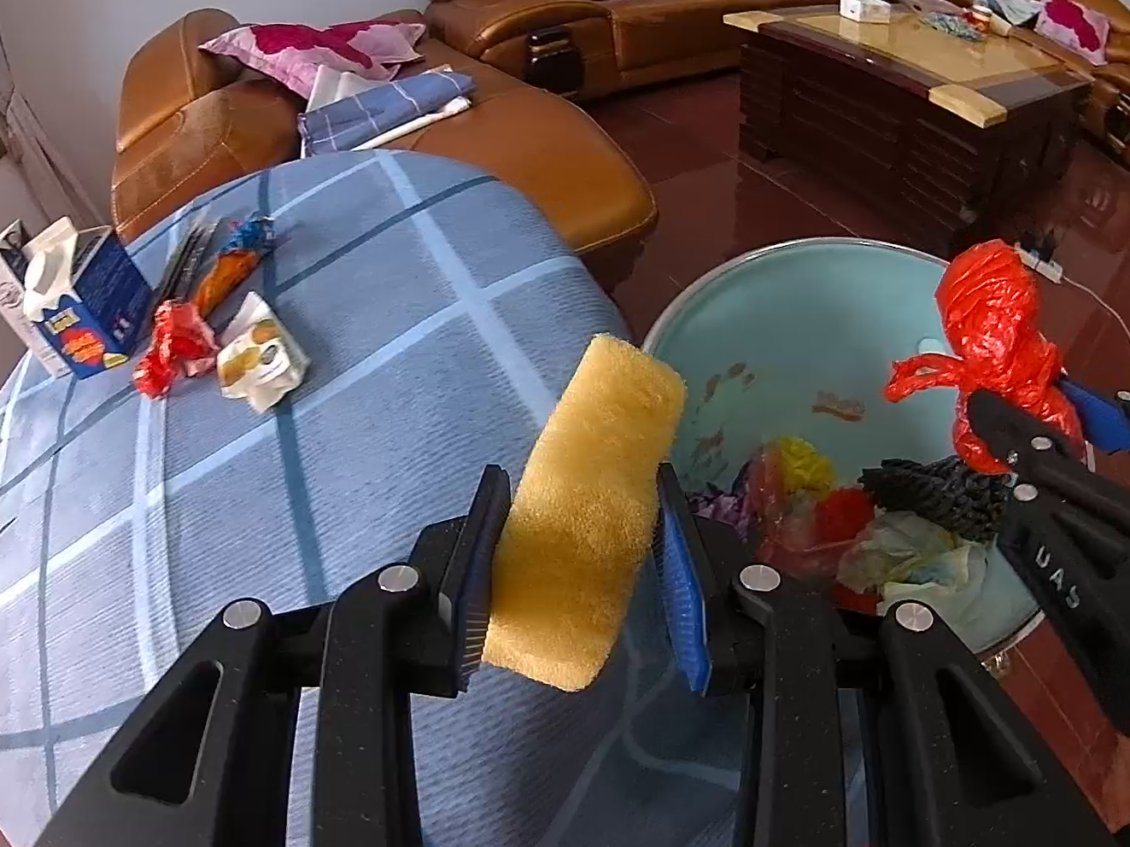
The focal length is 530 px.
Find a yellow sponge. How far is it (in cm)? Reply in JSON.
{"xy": [589, 507], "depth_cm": 9.8}
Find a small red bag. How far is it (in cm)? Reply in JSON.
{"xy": [175, 345], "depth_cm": 23.0}
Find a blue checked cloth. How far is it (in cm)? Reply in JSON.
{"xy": [371, 302], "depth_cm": 25.3}
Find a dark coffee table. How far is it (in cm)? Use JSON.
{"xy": [901, 106], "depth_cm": 89.4}
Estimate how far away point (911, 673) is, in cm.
4.9
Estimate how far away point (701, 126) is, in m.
1.633
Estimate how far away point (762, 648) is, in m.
0.063
